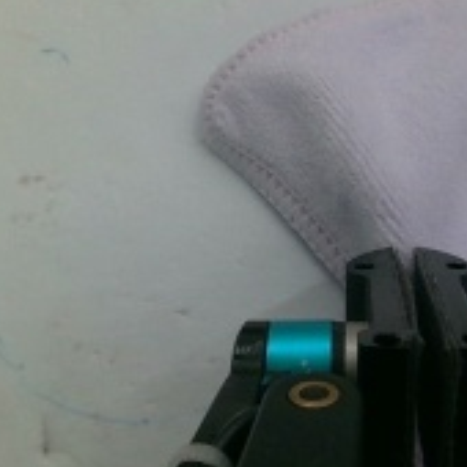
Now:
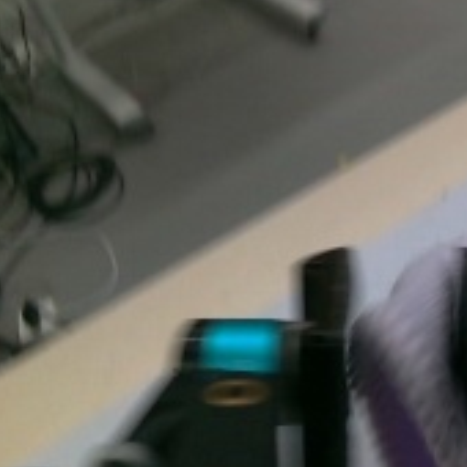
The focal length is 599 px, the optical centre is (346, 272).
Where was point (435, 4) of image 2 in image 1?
out of view
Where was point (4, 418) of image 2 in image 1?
out of view
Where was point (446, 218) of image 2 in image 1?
out of view
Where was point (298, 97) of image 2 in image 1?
out of view
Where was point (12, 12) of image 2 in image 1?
out of view
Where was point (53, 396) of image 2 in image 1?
out of view
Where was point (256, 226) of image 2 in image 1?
out of view
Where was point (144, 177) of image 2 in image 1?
out of view
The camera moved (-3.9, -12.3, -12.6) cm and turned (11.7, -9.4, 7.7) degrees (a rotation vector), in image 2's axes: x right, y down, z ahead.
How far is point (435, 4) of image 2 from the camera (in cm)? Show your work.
Match in image 1: out of view, so can't triangulate
Depth by eye ≈ 171.6 cm
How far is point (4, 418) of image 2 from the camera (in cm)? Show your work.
Match in image 1: out of view, so can't triangulate
Depth by eye ≈ 35.3 cm
